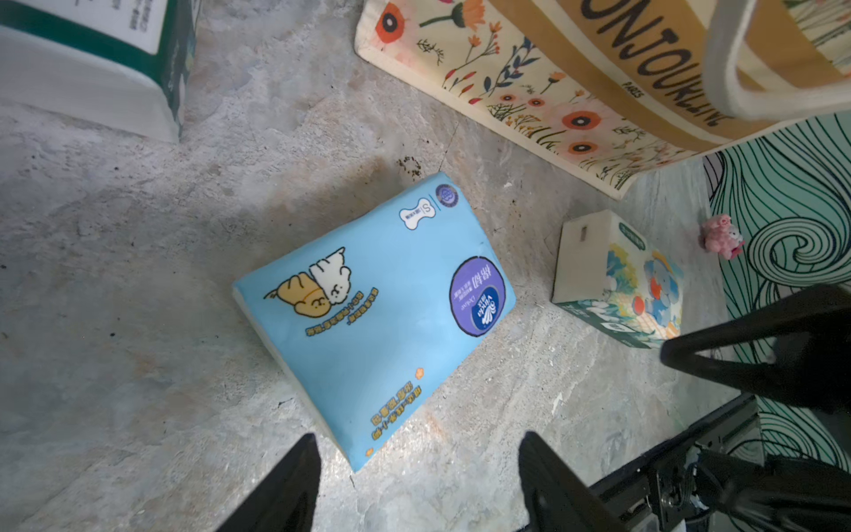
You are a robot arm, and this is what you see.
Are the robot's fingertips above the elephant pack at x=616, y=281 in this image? no
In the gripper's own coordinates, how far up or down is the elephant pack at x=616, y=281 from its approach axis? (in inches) 1.5 inches down
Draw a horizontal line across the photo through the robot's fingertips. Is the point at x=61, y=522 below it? yes
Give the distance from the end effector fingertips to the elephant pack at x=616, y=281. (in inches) 9.8 inches
